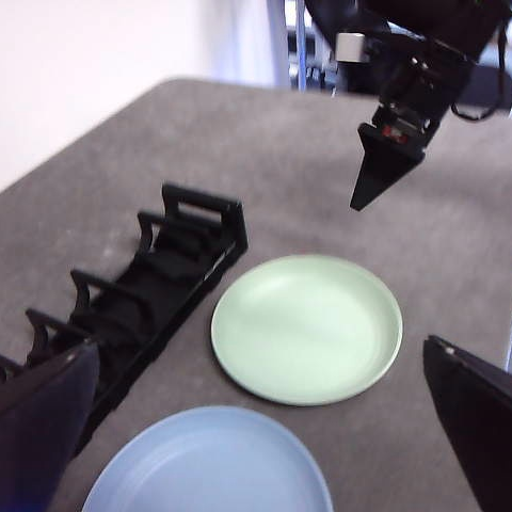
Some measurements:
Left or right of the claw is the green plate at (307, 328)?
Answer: Right.
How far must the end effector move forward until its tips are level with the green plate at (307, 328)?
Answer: 357 millimetres.
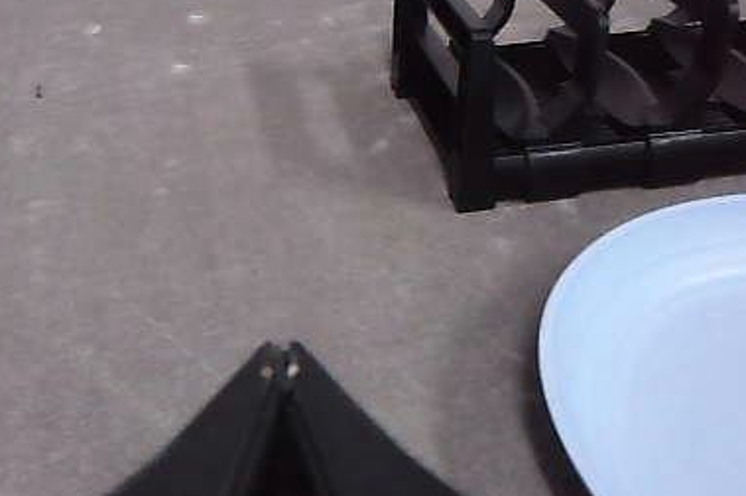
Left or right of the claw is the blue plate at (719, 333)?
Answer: Right.
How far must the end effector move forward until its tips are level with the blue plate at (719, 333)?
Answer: 149 millimetres.
